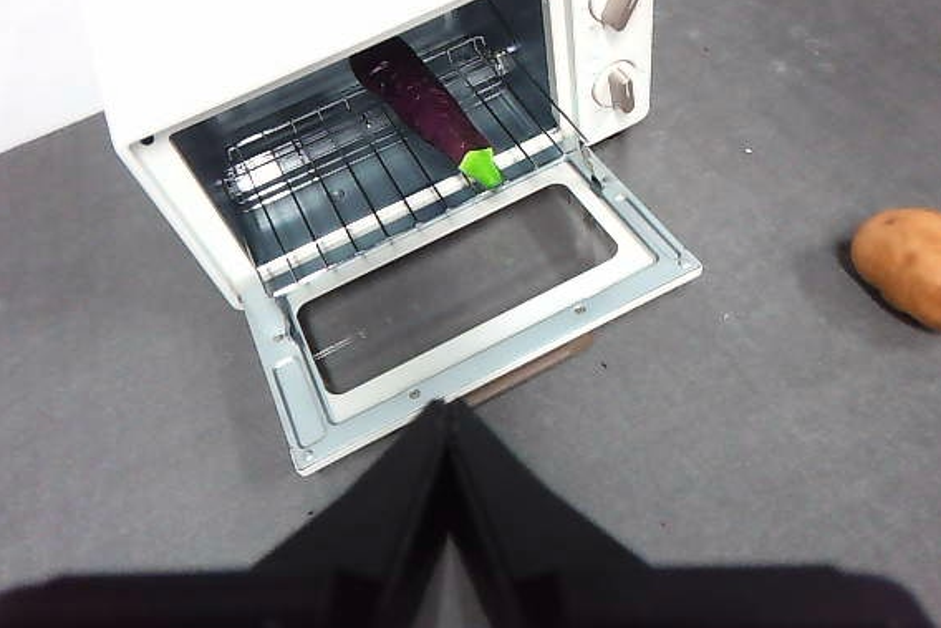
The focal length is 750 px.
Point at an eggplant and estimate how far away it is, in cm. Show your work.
Pixel: (419, 111)
Edge pixels: (414, 131), (451, 95)
Size in pixels = sqrt((451 - 414)^2 + (131 - 95)^2) = 52 px
True size: about 3.7 cm
Distance = focal length * true size / size in pixels = 750 * 3.7 / 52 = 53.4 cm
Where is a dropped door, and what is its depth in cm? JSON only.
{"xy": [468, 297], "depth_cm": 57.2}
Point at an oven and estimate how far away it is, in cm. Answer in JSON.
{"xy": [400, 24], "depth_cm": 44.5}
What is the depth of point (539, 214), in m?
0.605
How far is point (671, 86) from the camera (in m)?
0.660
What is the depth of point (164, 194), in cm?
45.9
